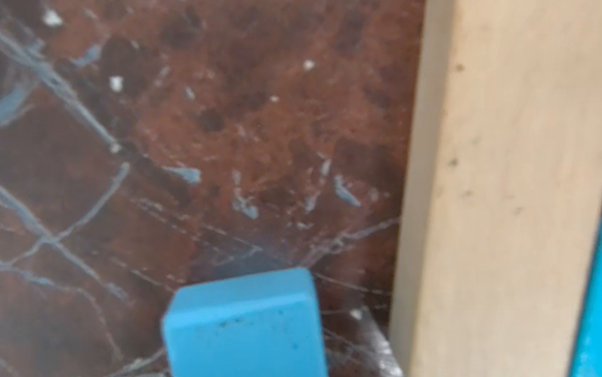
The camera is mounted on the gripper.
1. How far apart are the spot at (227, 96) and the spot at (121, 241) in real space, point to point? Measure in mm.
About 36 mm, straight-line.
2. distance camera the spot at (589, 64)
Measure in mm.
The spot at (589, 64) sits about 72 mm away.
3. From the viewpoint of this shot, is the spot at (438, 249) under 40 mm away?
No.
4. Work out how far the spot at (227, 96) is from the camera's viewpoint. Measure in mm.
Its depth is about 82 mm.
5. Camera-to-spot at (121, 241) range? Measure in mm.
It's 86 mm away.
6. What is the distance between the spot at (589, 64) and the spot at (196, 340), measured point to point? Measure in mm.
About 79 mm, straight-line.
